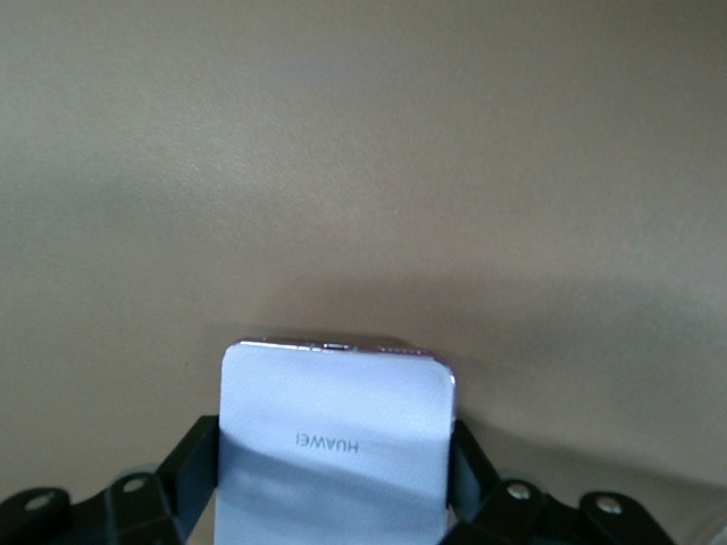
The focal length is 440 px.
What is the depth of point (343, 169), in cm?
15.1
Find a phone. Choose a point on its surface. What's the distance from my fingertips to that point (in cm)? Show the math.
Where the fingertips would meet: at (337, 434), depth ≈ 16.4 cm
Phone: at (336, 428), depth ≈ 13.2 cm
Forward = object depth − fingertip depth = 13.2 − 16.4 = -3.2 cm
Right of the fingertips ≈ 0.2 cm
Down from the fingertips ≈ -1.3 cm
Distance = √(forward² + right² + down²) = √((-3.2)² + 0.2² + (-1.3)²) = 3.5 cm
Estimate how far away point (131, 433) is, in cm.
16.5
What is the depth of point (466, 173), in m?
0.147
